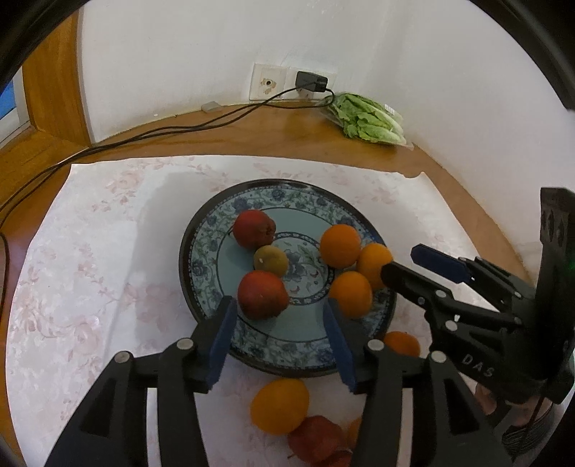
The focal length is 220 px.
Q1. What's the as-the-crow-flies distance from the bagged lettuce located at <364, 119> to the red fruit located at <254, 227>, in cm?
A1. 39.3 cm.

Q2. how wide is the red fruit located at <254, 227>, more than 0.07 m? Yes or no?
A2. No.

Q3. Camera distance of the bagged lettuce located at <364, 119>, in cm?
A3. 38.3 cm.

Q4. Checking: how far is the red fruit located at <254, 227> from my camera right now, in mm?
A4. 156 mm.

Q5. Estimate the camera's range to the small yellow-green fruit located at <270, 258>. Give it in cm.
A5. 15.3 cm.

